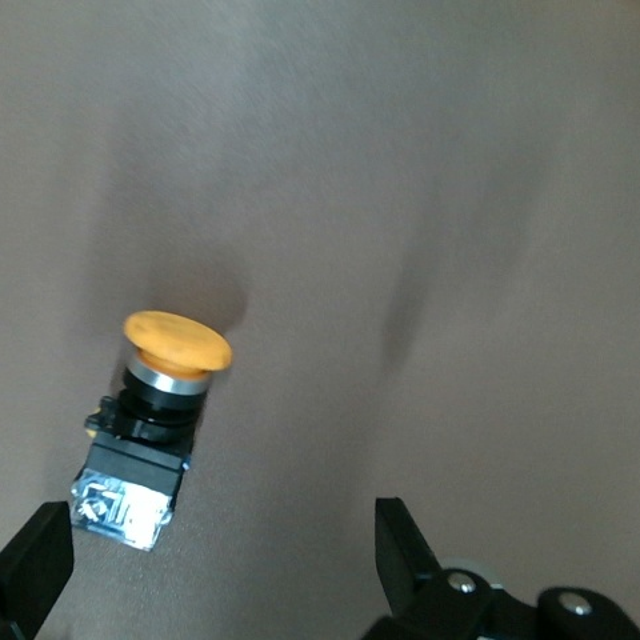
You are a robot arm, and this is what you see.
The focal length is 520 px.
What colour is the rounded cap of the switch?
Yellow-orange
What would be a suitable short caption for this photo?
A push-button switch lies on a plain surface near a black gripper.
Need to align with the yellow-capped button seen at (155, 415): what's my horizontal and vertical correction in cm? Use signs: + is right and up.
-2.3, 2.7
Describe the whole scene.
A push-button switch with a mushroom-shaped cap, a silver collar and a black body lies on its side on a plain greyish surface. Black gripper parts reach in from the bottom corners, and soft shadows fall across the surface.
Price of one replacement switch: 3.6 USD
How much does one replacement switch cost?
3.6 USD
